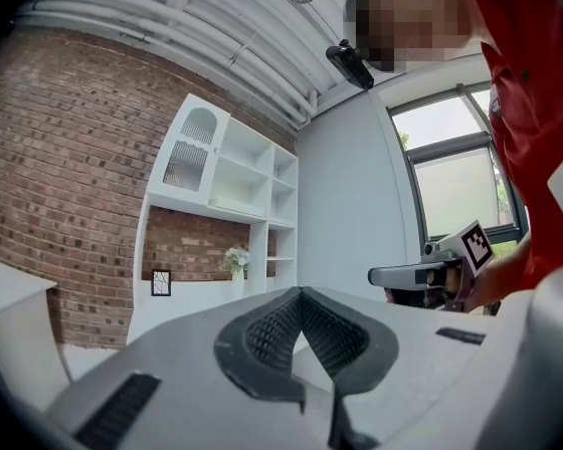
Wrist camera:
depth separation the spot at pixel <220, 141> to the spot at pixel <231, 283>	22.6 centimetres.
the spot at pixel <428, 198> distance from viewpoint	98.7 centimetres.
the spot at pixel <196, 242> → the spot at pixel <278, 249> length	64.0 centimetres.
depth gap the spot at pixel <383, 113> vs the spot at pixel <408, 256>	21.0 centimetres.
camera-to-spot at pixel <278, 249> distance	128.5 centimetres.
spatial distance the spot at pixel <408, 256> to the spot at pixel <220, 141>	144.2 centimetres.
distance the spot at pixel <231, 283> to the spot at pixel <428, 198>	177.9 centimetres.
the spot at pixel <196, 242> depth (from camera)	97.0 centimetres.
